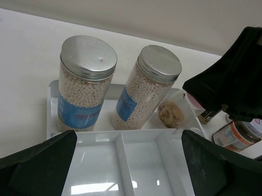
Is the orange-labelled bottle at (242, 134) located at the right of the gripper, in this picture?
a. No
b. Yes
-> b.
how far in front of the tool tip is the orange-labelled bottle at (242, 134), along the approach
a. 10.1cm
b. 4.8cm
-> a.
